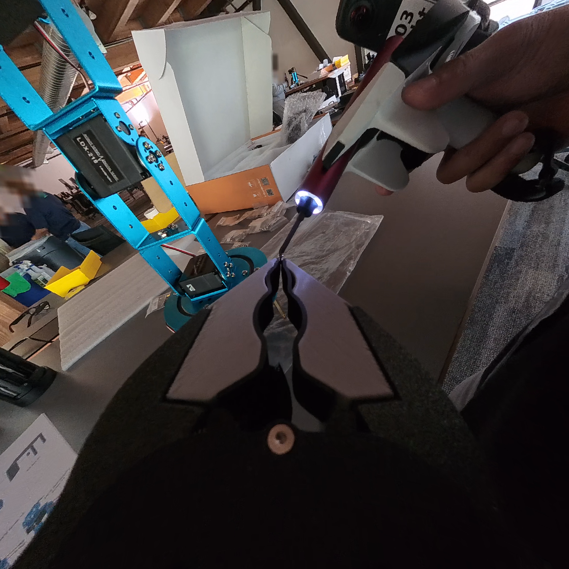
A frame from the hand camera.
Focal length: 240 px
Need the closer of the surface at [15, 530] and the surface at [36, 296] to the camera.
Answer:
the surface at [15, 530]
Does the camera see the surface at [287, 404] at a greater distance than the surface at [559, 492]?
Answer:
yes
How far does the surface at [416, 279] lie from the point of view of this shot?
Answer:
25.5 cm
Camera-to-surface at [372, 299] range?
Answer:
25.6 cm
